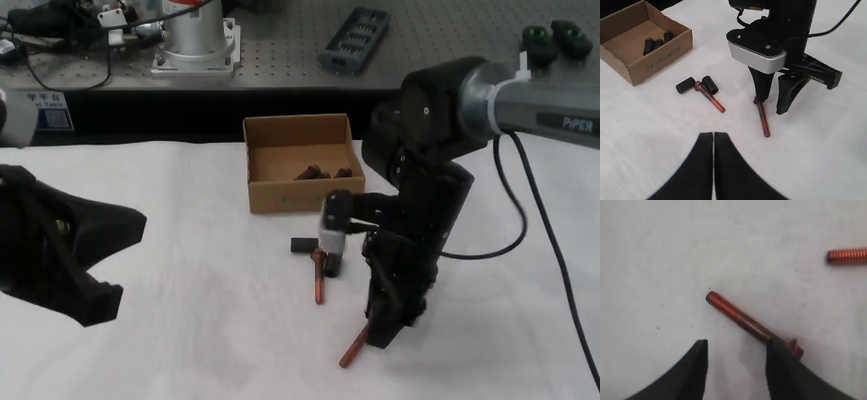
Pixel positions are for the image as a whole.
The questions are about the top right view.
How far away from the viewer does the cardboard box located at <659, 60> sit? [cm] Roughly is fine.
45 cm
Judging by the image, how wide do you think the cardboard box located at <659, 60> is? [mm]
152 mm
